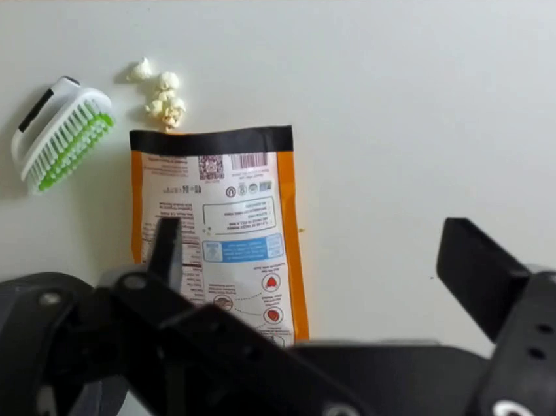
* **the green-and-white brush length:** 4.0 inches
